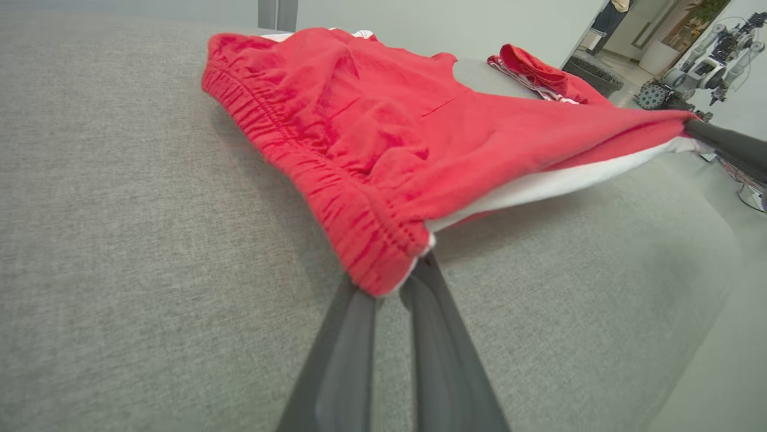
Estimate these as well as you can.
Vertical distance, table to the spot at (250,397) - 0.0 cm
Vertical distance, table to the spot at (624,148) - 6.6 cm
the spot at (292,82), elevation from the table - 3.0 cm
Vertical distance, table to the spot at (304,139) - 2.3 cm
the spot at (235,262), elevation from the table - 0.0 cm
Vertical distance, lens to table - 13.5 cm
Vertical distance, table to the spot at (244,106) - 2.3 cm
